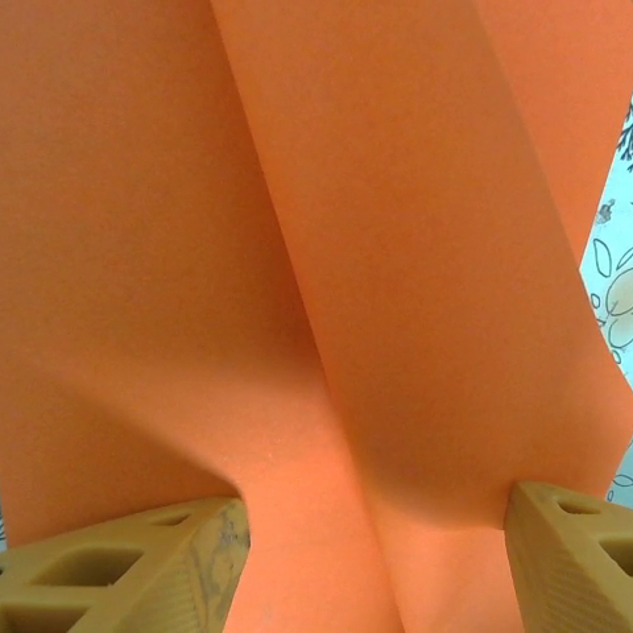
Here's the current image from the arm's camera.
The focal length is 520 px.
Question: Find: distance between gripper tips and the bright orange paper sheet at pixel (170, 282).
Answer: 0.053 m.

